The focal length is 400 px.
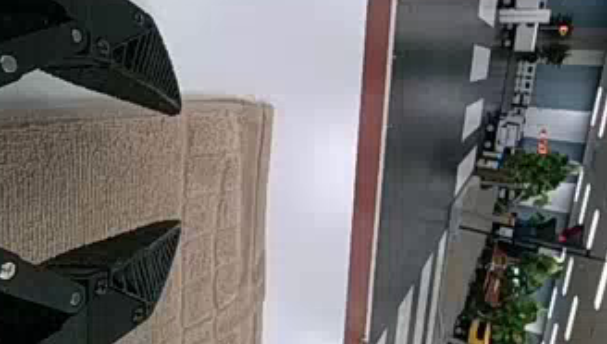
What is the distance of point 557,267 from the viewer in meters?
11.331

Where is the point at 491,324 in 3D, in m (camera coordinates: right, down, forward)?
(4.475, 3.640, 9.334)

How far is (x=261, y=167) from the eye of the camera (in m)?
0.330

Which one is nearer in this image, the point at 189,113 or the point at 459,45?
the point at 189,113

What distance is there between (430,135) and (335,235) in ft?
13.504

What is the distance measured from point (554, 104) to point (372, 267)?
1203.5 centimetres

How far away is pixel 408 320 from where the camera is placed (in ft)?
16.003

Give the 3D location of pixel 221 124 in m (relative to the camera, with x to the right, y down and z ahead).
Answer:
(-0.058, -0.034, 0.287)

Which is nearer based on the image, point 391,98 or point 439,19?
point 391,98

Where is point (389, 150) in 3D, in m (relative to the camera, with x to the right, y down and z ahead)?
(0.699, -0.173, 3.222)

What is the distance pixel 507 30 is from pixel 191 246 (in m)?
10.530

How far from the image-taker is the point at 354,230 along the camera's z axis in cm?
283.6

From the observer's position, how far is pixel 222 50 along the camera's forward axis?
0.912 feet

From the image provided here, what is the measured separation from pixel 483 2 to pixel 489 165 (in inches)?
142.67

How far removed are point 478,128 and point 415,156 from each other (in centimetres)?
422.9

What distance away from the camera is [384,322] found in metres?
3.911

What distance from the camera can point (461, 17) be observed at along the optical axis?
4.762m

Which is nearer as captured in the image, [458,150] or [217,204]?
[217,204]

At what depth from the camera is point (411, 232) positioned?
4.322 m

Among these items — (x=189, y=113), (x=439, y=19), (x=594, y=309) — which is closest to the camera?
(x=189, y=113)

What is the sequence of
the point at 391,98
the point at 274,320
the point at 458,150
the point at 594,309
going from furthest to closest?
the point at 594,309, the point at 458,150, the point at 391,98, the point at 274,320

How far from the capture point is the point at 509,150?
8654mm

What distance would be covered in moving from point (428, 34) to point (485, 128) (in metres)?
5.733
